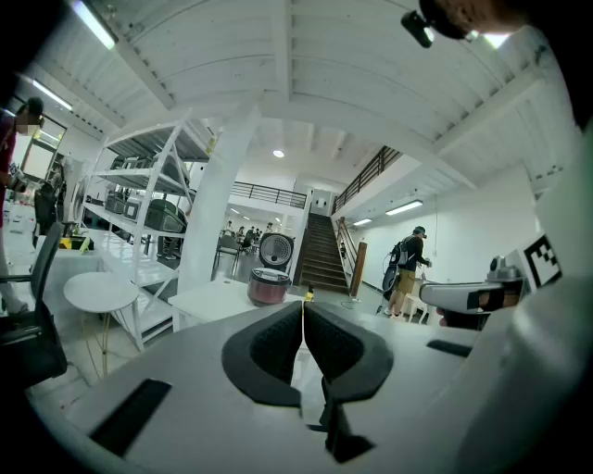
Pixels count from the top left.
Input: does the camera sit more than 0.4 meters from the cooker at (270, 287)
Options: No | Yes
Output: Yes
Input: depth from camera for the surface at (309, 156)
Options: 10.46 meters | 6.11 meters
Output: 6.11 meters
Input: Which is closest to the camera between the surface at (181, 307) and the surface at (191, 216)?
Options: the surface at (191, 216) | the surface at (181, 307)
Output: the surface at (181, 307)
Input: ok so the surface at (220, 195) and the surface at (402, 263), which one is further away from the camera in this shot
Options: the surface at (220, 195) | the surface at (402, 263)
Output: the surface at (402, 263)
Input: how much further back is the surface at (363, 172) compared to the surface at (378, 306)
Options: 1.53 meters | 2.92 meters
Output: 1.53 meters
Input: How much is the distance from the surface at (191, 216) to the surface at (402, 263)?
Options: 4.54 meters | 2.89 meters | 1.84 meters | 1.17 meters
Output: 2.89 meters
